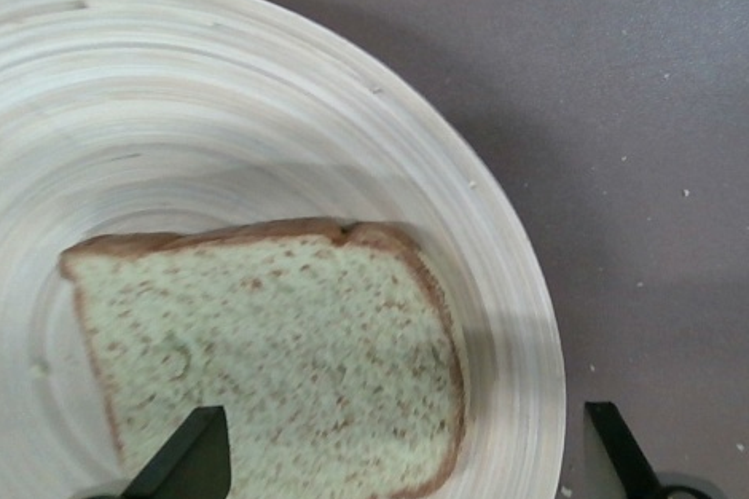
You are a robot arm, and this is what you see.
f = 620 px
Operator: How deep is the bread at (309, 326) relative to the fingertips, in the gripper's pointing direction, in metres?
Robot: 0.06 metres.
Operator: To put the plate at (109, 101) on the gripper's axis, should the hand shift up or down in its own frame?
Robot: You'd move up.
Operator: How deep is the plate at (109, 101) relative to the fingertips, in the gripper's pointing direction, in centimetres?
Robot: Looks like 6 centimetres.
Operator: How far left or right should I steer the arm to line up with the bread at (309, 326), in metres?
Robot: 0.04 metres left.
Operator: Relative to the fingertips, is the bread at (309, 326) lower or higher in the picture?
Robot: The bread at (309, 326) is higher in the picture.
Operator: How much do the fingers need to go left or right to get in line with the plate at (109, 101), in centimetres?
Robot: Estimate: 11 centimetres left.
